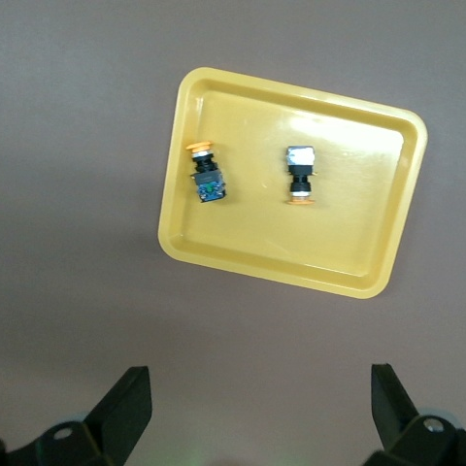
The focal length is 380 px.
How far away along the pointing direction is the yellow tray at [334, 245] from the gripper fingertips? 38.8 cm in the pointing direction.
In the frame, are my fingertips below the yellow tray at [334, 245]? Yes.
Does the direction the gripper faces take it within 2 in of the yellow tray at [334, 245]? No
